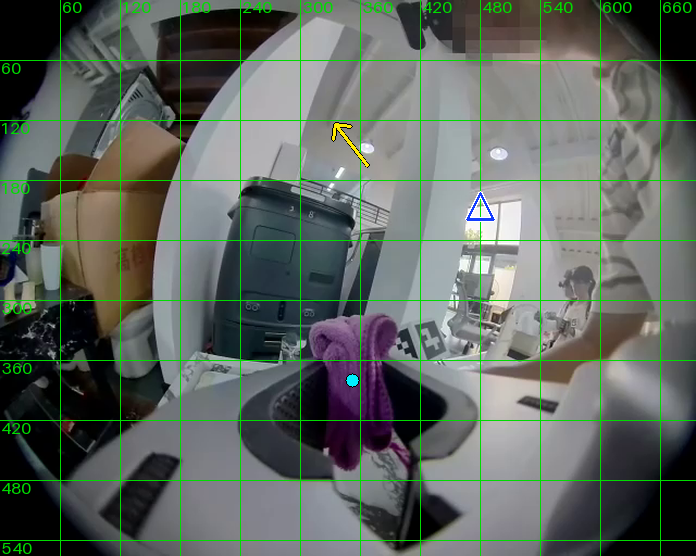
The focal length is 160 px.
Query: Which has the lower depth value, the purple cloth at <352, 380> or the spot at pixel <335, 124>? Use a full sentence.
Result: For the purple cloth at <352, 380> versus the spot at pixel <335, 124>, closer to the camera is the purple cloth at <352, 380>.
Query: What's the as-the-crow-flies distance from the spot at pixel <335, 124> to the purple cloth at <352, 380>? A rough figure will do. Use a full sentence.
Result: Between the spot at pixel <335, 124> and the purple cloth at <352, 380>, the distance is 641 centimeters.
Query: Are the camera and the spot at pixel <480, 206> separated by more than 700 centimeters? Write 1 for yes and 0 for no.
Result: 0
